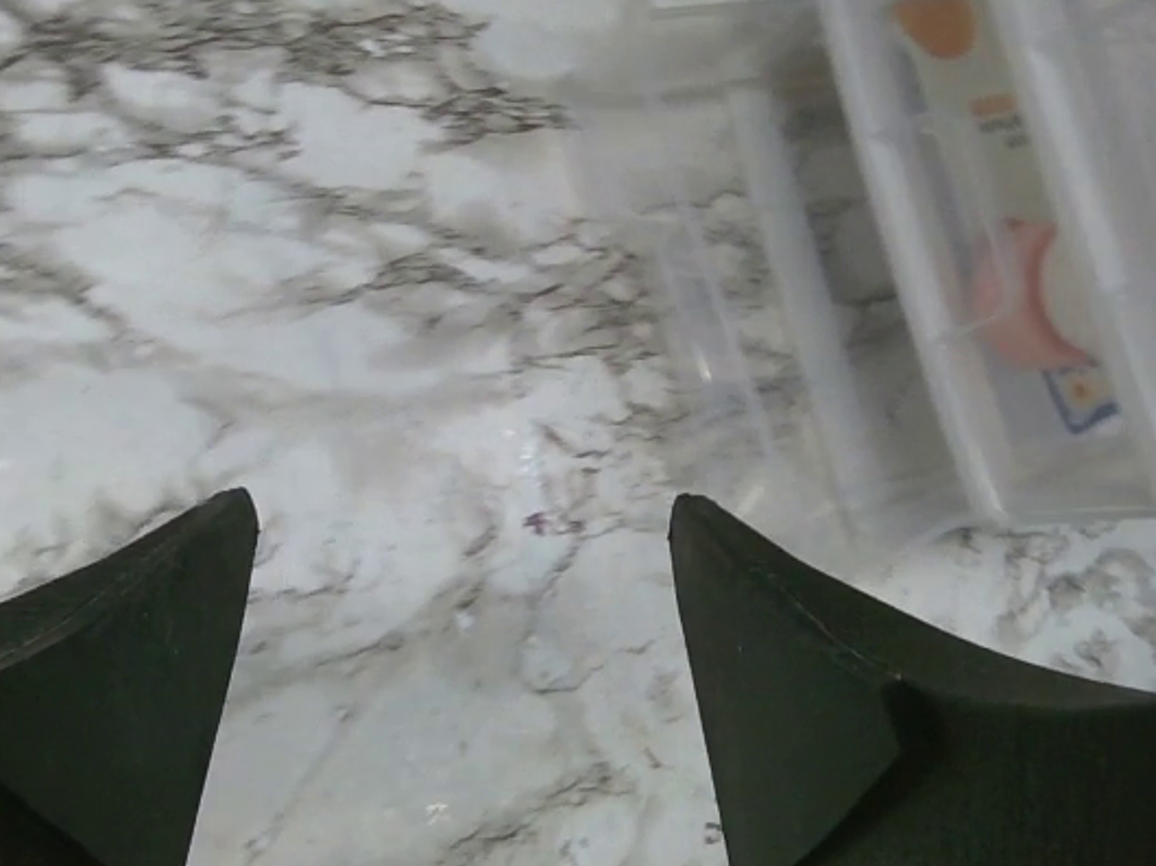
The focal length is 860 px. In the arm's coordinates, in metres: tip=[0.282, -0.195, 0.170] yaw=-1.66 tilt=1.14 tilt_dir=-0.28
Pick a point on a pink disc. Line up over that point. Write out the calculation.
Pink disc: pixel (1028, 297)
Where the gripper would land: (300, 558)
Offset right in the picture ≈ 0.246 m
Offset up in the picture ≈ 0.096 m
Picture right, in the arm's axes = (cos(yaw), sin(yaw)) = (cos(-1.66), sin(-1.66)) = (-0.089, -0.996)
Picture up, in the arm's axes = (-sin(yaw), cos(yaw)) = (0.996, -0.089)
Move = offset right × picture right + offset up × picture up = 0.246 × (-0.089, -0.996) + 0.096 × (0.996, -0.089) = (0.074, -0.254) m
Target = tip + move = (0.282, -0.195) + (0.074, -0.254) = (0.356, -0.449) m
Length of the move = √(0.074² + (-0.254)²) = 0.265 m
Already lined up (within 0.02 m)? 0.265 ≥ 0.02, so no
